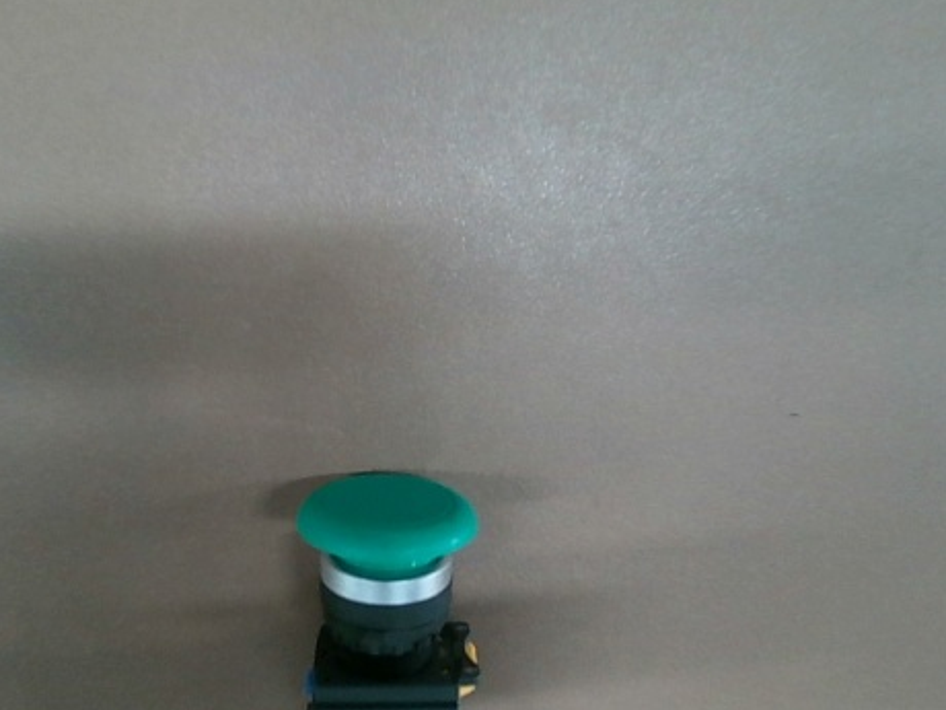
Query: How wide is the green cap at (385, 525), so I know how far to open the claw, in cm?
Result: 3.8 centimeters
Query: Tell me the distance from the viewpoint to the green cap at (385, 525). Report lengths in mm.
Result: 170 millimeters
